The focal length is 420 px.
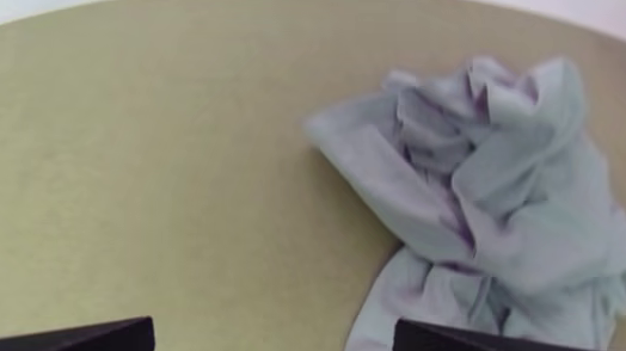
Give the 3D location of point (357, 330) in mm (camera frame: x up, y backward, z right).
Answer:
(-89, -229, 27)

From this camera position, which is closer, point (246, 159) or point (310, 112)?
point (246, 159)

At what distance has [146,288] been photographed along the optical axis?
0.219 m

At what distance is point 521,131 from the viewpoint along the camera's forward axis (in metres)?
0.258

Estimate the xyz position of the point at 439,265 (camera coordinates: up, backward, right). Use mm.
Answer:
(-53, -241, 78)

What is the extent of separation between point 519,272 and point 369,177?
0.361 ft

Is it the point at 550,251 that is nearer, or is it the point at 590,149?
the point at 550,251

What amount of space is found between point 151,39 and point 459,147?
266 millimetres

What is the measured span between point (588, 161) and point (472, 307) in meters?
0.164

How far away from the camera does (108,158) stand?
260 millimetres

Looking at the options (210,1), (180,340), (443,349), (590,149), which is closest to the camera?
(443,349)

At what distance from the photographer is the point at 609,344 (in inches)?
9.93

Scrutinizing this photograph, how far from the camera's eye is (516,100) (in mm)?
245

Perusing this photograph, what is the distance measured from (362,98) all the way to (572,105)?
16.1 cm

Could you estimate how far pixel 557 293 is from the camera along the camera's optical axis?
0.234 meters

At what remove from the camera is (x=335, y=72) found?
342 mm

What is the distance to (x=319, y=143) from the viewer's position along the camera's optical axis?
271 millimetres

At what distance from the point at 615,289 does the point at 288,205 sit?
274mm

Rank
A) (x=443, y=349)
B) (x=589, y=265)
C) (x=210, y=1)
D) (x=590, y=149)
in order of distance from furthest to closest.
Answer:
(x=210, y=1) > (x=590, y=149) > (x=589, y=265) > (x=443, y=349)

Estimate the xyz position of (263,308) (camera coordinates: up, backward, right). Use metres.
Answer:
(-0.076, -0.227, -0.028)

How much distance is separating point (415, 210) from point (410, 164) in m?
0.040

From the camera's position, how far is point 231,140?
0.285 meters
